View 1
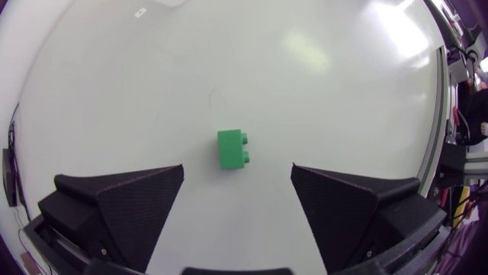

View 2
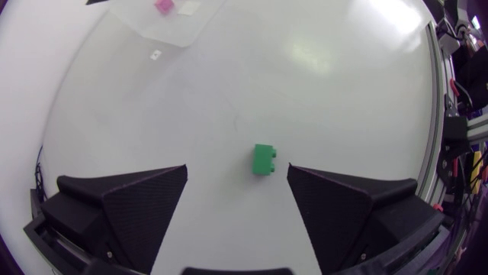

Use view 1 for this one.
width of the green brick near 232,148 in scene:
20 mm
